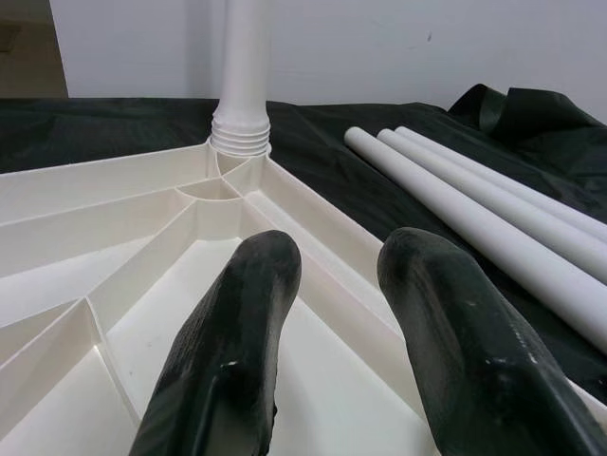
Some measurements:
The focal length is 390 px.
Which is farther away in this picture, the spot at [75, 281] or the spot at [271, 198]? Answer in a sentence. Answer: Of the spot at [75, 281] and the spot at [271, 198], the one farther from the camera is the spot at [271, 198].
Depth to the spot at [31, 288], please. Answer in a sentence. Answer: Looking through the camera, the spot at [31, 288] is about 21.2 centimetres away.
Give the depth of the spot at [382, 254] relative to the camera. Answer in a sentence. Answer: Relative to the camera, the spot at [382, 254] sits at a depth of 9.9 centimetres.
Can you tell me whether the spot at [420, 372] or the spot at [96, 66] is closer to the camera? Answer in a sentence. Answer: The spot at [420, 372] and the spot at [96, 66] differ in depth, and the closer of them is the spot at [420, 372].
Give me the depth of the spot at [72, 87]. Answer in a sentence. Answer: From the viewpoint of this photo, the spot at [72, 87] is 48.7 centimetres away.
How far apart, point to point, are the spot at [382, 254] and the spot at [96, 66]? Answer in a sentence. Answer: In the real scene, the spot at [382, 254] and the spot at [96, 66] are separated by 52.0 centimetres, point to point.
